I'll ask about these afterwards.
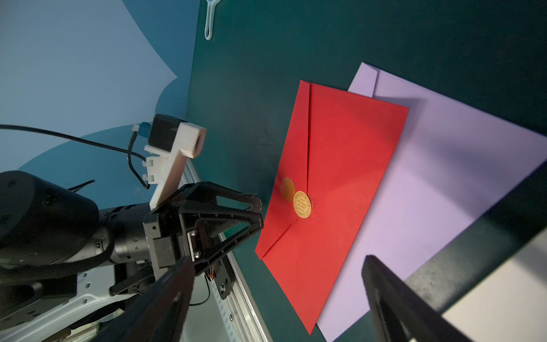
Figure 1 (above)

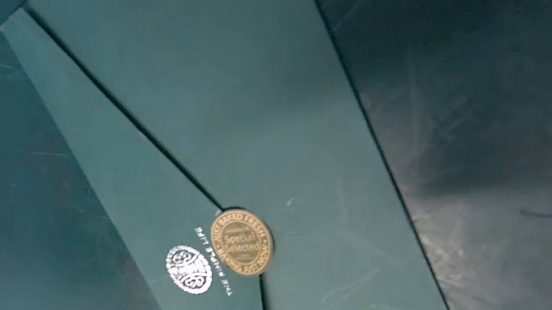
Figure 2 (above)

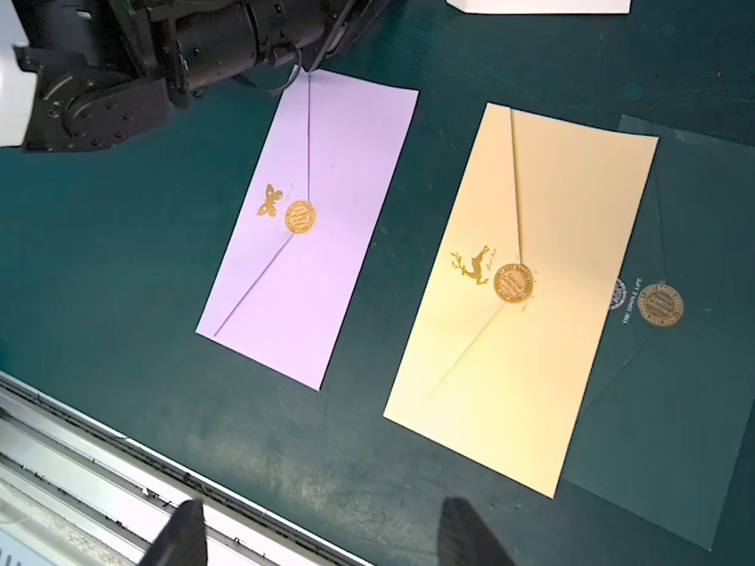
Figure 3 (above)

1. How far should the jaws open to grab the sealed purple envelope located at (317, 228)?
10.8 cm
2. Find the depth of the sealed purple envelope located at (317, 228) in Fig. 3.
39.5 cm
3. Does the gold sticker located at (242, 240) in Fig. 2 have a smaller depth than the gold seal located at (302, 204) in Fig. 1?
yes
